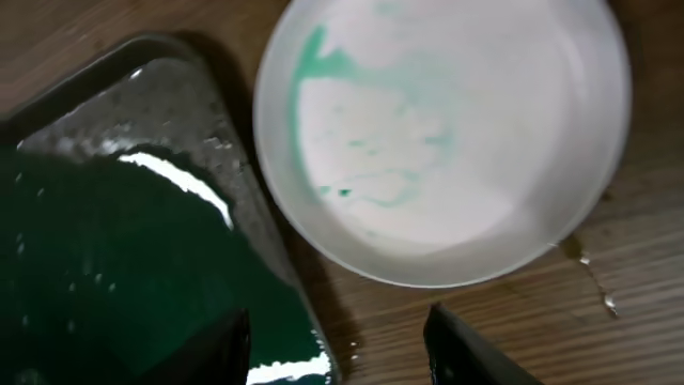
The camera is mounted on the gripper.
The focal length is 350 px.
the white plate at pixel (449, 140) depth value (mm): 203
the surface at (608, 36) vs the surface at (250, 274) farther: surface at (250, 274)
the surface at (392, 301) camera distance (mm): 233
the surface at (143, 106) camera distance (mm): 243
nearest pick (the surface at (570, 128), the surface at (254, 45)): surface at (570, 128)
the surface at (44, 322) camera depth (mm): 299
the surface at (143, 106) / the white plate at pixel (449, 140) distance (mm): 208
